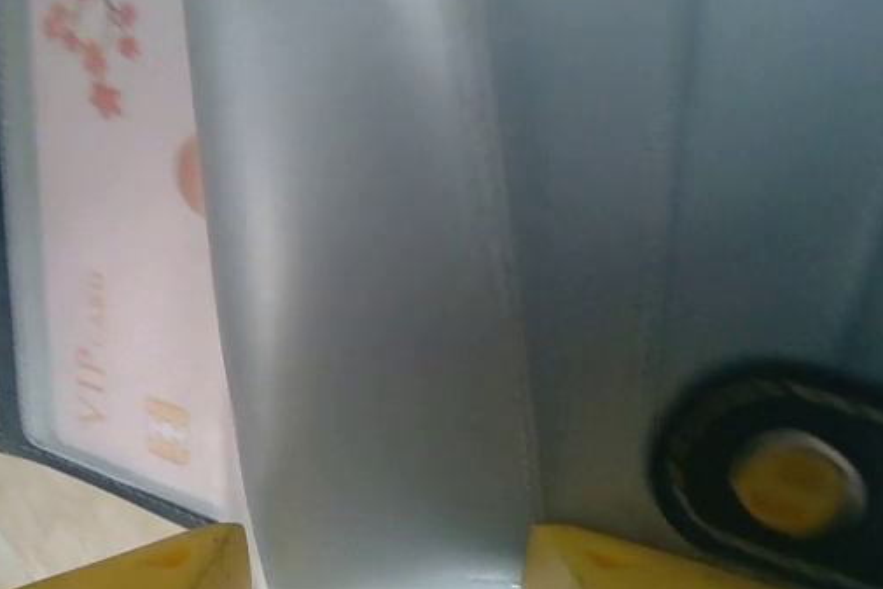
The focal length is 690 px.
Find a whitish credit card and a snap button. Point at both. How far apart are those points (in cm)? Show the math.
Whitish credit card: pixel (116, 221), depth ≈ 11.4 cm
Snap button: pixel (785, 483), depth ≈ 7.0 cm
Gap in the image plane ≈ 9.1 cm
Depth gap = 11.4 - 7.0 = 4.4 cm
Distance = √(gap in the image plane² + depth gap²) = √(9.1² + 4.4²) = 10.1 cm
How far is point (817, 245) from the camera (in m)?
0.066
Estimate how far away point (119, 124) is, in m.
0.109
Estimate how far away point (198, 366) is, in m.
0.113
